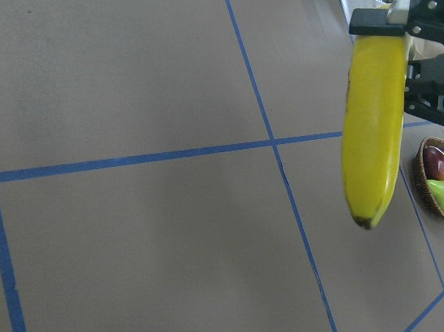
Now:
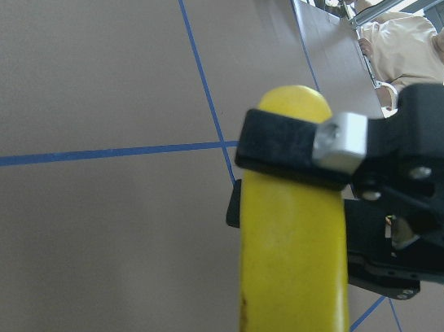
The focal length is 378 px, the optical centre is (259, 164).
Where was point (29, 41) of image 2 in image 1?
[88, 51]
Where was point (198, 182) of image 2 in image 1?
[250, 181]
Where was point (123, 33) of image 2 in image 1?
[173, 37]
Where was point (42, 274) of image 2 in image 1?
[110, 276]
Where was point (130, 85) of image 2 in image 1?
[182, 88]
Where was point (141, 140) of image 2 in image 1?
[194, 142]
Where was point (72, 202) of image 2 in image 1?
[134, 205]
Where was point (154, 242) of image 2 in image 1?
[211, 243]
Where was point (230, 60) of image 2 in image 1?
[277, 56]
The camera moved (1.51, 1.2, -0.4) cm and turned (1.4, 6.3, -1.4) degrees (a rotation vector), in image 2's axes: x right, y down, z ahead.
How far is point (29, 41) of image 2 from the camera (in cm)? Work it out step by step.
In image 1: (88, 51)
Lens distortion: small
Corrected for the turn = (88, 51) rotated by (-1.4, -6.3, 1.4) degrees = (40, 50)
Parallax in x = 40 - 29 = 11 px
Pixels from centre = 40 - 259 = -219 px
Depth = (focal length * move right - pixels from centre * move ahead) / parallax = (378 * 1.51 - (-219) * (-0.4)) / 11 = (570.78 - 87.6) / 11 = 483.18 / 11 = 43.9 cm
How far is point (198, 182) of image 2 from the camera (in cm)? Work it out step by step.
In image 1: (250, 181)
Lens distortion: small
Corrected for the turn = (250, 181) rotated by (-1.4, -6.3, 1.4) degrees = (208, 190)
Parallax in x = 208 - 198 = 10 px
Pixels from centre = 208 - 259 = -51 px
Depth = (focal length * move right - pixels from centre * move ahead) / parallax = (378 * 1.51 - (-51) * (-0.4)) / 10 = (570.78 - 20.4) / 10 = 550.38 / 10 = 55.0 cm
